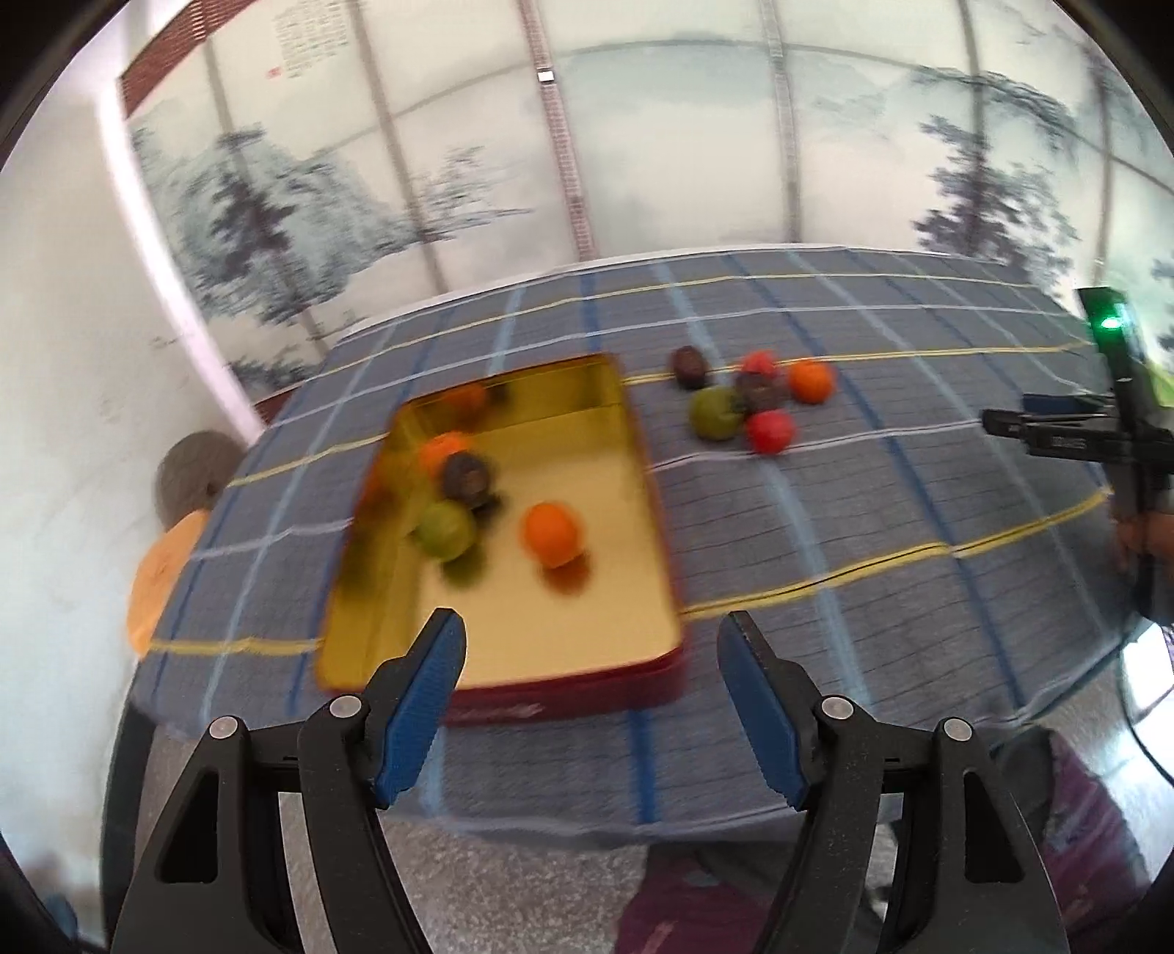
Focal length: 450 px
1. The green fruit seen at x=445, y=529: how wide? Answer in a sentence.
The width across the green fruit seen at x=445, y=529 works out to 0.037 m.
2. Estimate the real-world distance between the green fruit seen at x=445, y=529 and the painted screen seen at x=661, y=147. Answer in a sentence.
The direct distance between the green fruit seen at x=445, y=529 and the painted screen seen at x=661, y=147 works out to 0.923 m.
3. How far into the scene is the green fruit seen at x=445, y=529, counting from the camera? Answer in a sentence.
The range from the camera to the green fruit seen at x=445, y=529 is 0.253 m.
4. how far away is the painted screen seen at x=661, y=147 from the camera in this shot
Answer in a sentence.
The camera is separated from the painted screen seen at x=661, y=147 by 0.732 m.
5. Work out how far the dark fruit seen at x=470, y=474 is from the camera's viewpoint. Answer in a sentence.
The scene depth at the dark fruit seen at x=470, y=474 is 0.284 m.
